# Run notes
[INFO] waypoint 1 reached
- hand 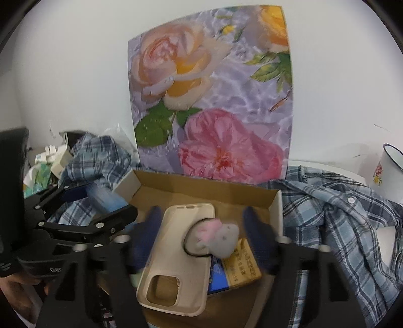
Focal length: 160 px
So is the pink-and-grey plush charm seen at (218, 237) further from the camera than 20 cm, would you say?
no
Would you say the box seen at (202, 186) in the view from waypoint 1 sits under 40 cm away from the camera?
yes
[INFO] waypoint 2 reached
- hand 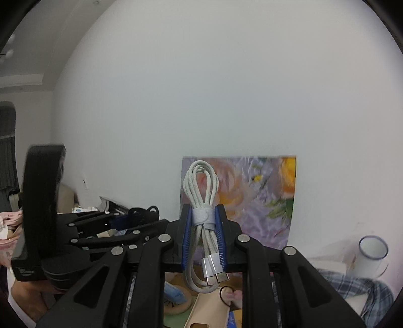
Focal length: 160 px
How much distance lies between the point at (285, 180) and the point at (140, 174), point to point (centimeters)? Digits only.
49.9
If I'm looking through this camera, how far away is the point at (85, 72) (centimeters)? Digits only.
74.2
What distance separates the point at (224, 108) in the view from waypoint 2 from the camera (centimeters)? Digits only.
38.7
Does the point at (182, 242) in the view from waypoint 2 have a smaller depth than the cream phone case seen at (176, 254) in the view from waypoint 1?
yes
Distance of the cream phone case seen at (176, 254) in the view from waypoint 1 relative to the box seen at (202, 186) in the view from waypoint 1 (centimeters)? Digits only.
10.0
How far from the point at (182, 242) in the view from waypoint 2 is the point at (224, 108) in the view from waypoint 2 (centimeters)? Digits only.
37.9
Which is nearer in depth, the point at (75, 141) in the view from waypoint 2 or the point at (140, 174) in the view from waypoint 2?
point at (140, 174) in the view from waypoint 2
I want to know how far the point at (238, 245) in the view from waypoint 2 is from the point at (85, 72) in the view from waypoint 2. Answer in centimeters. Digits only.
133.7
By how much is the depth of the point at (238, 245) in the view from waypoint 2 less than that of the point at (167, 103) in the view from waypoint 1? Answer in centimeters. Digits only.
17.2
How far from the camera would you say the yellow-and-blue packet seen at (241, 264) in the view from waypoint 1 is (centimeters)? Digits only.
13.2
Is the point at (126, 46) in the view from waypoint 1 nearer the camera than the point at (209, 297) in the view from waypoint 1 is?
no
